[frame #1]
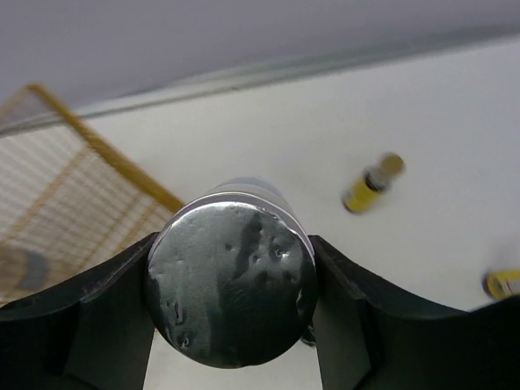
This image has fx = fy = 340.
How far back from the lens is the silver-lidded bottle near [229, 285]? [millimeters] 106 mm
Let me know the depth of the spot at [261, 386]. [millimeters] 471 mm
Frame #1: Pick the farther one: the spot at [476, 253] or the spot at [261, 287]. The spot at [476, 253]
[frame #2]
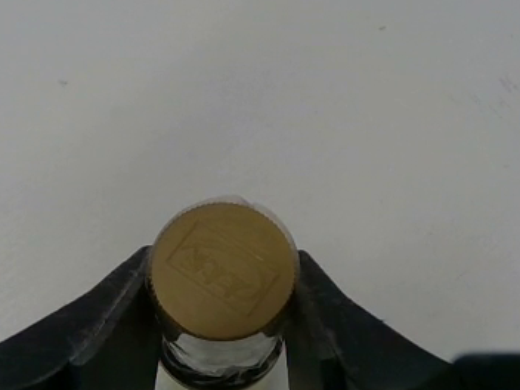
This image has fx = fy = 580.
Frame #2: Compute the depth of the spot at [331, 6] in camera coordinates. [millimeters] 329 mm
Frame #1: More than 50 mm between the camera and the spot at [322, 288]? Yes
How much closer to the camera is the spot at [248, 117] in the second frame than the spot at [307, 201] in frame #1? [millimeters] 272 mm
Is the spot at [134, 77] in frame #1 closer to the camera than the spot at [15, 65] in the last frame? No
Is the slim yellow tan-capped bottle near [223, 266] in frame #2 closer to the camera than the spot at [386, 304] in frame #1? No
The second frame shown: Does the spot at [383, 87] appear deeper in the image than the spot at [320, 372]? Yes
